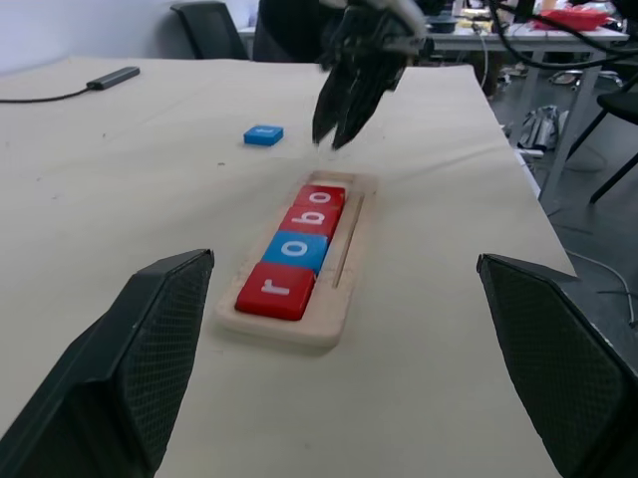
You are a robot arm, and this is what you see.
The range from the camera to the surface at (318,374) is 18.0 cm.
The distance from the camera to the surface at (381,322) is 20.7 cm.
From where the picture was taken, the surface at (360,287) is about 22.9 cm away.
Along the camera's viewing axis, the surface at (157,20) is 94.0 cm out.
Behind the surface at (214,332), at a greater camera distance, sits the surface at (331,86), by 10.8 cm.
